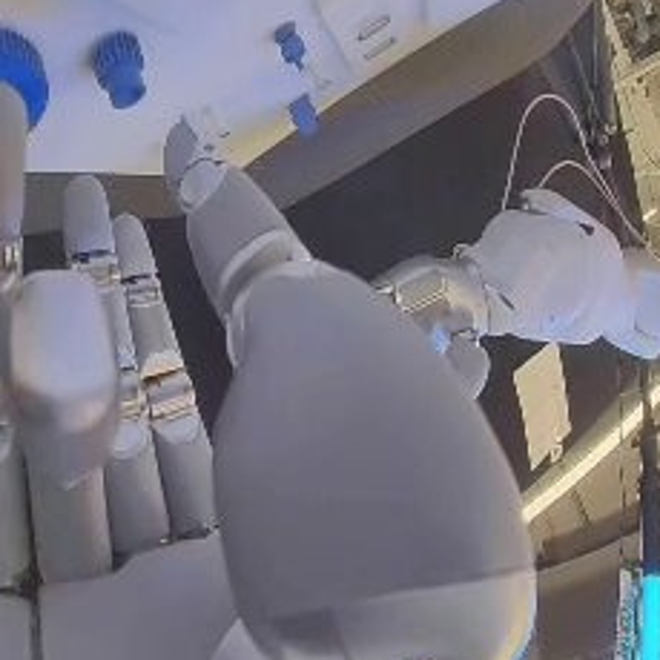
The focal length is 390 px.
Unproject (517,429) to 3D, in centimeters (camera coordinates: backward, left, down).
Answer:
(-118.1, -61.0, 25.2)

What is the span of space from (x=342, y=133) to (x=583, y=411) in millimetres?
1267

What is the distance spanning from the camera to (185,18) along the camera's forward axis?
13.8cm

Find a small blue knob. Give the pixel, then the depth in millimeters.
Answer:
(116, 67), 124 millimeters

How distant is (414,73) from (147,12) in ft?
1.105

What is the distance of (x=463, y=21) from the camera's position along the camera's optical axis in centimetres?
30.2

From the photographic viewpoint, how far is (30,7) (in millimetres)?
82

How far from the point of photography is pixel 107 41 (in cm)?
12.0

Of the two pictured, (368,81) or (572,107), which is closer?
(368,81)

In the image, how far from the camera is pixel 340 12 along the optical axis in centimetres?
19.0

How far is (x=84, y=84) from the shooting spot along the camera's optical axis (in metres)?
0.135

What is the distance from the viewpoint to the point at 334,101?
0.352m

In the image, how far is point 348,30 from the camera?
21.2 cm

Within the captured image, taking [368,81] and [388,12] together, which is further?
[368,81]

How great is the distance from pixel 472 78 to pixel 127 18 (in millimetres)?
533

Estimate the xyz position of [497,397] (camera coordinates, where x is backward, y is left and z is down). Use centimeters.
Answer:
(-114.7, -51.8, 16.5)

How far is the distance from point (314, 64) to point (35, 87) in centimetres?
19.2

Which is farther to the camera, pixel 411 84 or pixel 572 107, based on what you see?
pixel 572 107
